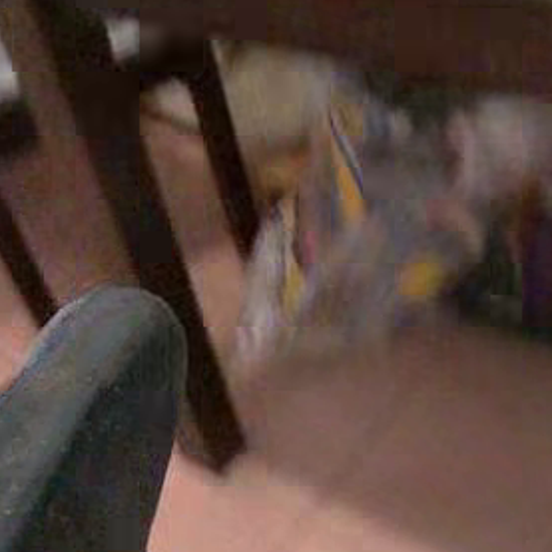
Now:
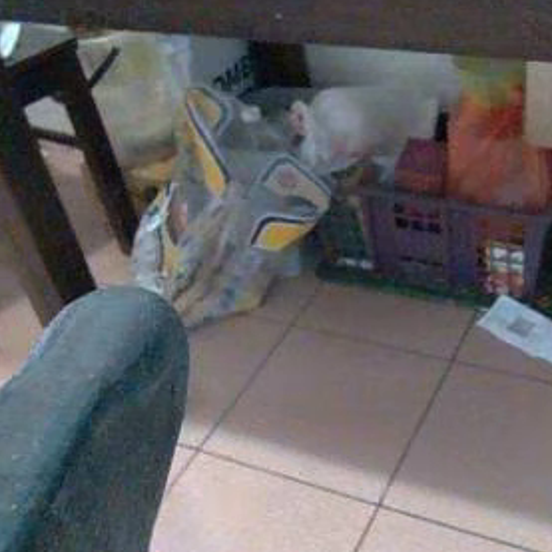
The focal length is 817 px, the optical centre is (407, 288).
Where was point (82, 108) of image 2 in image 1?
[208, 95]
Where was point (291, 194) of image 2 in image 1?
[438, 221]
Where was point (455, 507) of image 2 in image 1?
out of view
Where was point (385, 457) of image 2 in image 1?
out of view
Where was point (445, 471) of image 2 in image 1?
out of view
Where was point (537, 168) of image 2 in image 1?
out of view
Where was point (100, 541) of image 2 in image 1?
on the gripper
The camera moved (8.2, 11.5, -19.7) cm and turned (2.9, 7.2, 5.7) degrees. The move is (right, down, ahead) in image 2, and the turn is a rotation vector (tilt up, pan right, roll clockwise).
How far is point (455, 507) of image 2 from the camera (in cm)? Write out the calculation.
In image 1: out of view, so can't triangulate
Depth ≈ 101.5 cm
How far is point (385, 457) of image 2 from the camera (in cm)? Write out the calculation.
In image 1: out of view, so can't triangulate
Depth ≈ 108.2 cm
